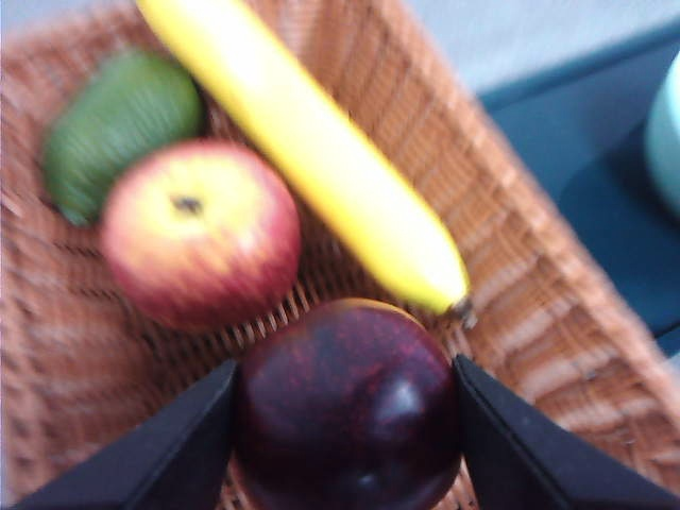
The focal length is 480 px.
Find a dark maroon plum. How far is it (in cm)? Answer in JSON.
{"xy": [345, 401], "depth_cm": 9.4}
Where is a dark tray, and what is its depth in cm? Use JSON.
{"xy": [572, 119], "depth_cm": 27.1}
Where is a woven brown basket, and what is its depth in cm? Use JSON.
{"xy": [88, 367], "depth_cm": 17.6}
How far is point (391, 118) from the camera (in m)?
0.23
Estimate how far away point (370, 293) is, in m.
0.23
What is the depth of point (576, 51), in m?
0.29
